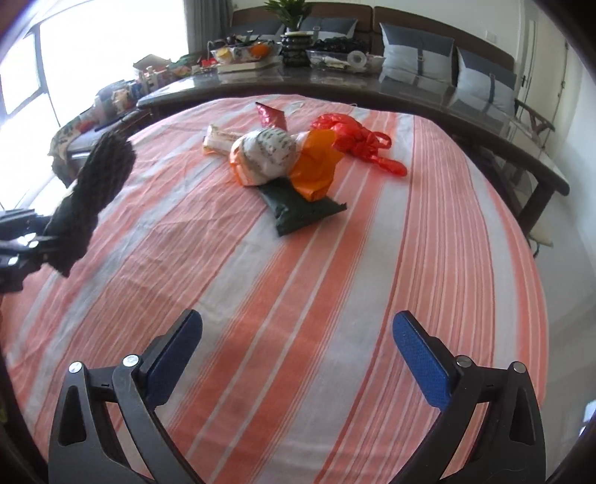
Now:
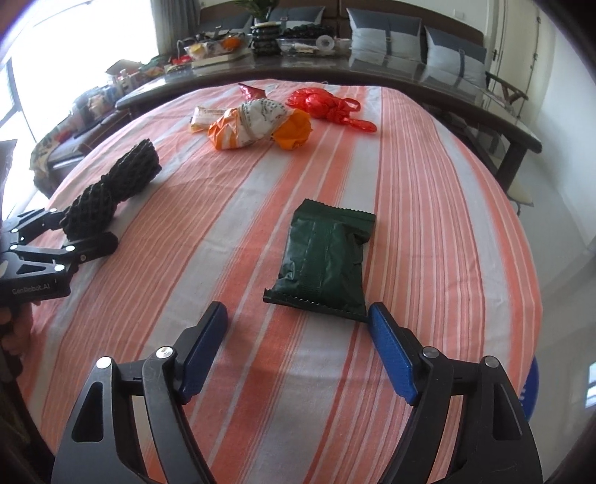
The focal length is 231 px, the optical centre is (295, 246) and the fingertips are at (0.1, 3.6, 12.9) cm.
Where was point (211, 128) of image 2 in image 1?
[222, 157]
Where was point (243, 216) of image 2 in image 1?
[244, 278]
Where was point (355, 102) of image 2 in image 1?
[386, 137]
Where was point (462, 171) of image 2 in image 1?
[494, 230]
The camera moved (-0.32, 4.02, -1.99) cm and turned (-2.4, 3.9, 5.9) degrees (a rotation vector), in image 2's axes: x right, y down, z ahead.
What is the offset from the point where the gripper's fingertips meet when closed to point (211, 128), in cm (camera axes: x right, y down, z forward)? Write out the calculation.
Same point in image 1: (222, 157)
Lens distortion: too large to triangulate
Depth by eye ≈ 20.9 cm
Right of the camera ≈ -8.9 cm
Down from the camera ≈ -12.5 cm
Offset = (right, down, depth) - fingertips = (-8.9, -12.5, 20.9) - (0.1, 3.6, 12.9) = (-9.0, -16.1, 8.0) cm
If I closed now, would that point be between the fingertips? no
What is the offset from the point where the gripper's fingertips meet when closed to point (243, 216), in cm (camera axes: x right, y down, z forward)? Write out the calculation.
Same point in image 1: (244, 278)
Lens distortion: small
Corrected for the turn = (244, 278) rotated by (2.4, -3.9, -5.9) degrees = (231, 275)
Shift in y = 275 - 216 = 59 px
Pixels from centre = 275 - 246 = 29 px
Depth = (focal length * move down - pixels from centre * move ahead) / shift = (231 * 4.02 - 29 * (-1.99)) / 59 = (928.62 - (-57.71)) / 59 = 986.33 / 59 = 16.7 cm
Right of the camera = (x - centre x) * depth / focal length = (243 - 295) * 16.7 / 231 = -3.8 cm
Down from the camera = (y - centre y) * depth / focal length = (216 - 246) * 16.7 / 231 = -2.2 cm
Offset = (right, down, depth) - fingertips = (-3.8, -2.2, 16.7) - (0.1, 3.6, 12.9) = (-3.9, -5.8, 3.8) cm
If I closed now, would that point be between the fingertips? no
